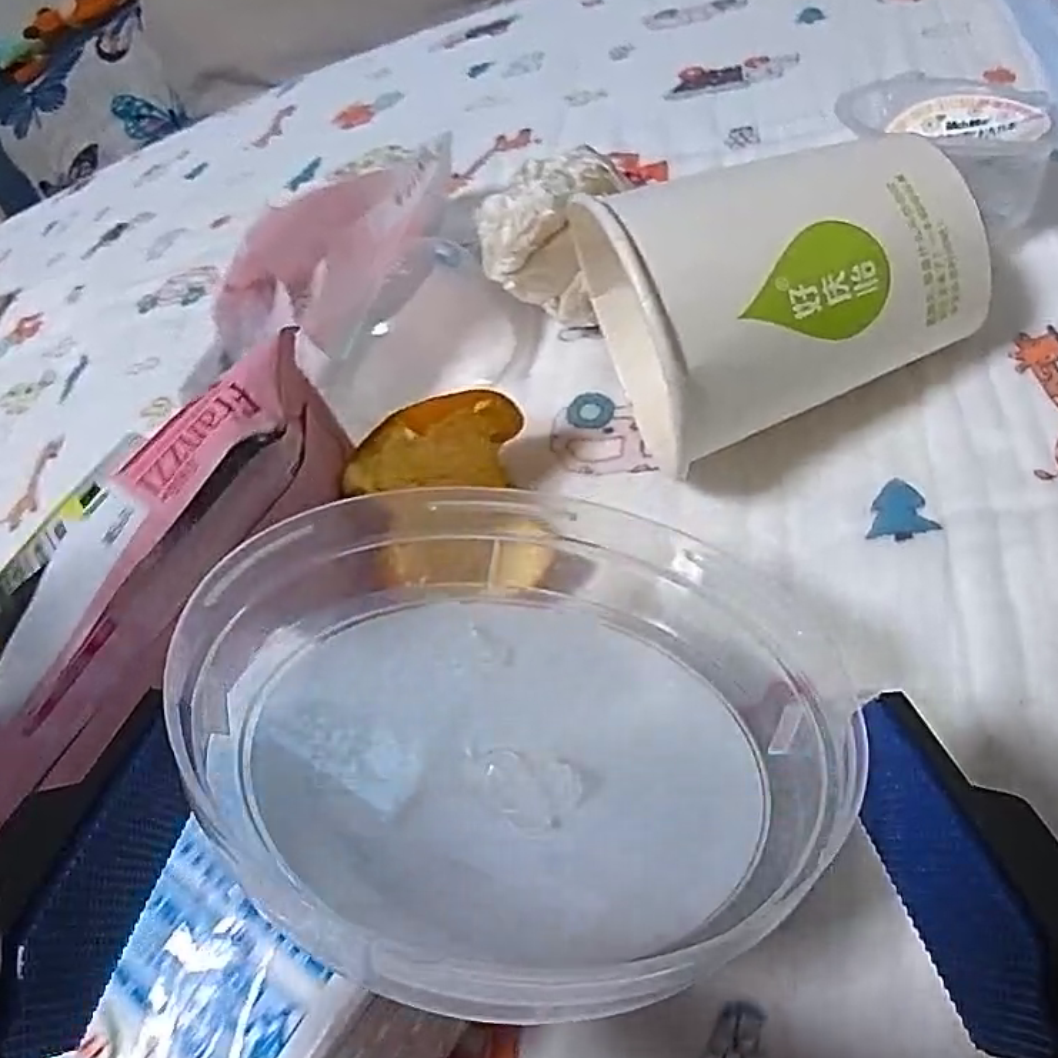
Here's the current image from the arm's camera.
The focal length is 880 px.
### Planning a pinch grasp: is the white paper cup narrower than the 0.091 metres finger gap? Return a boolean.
True

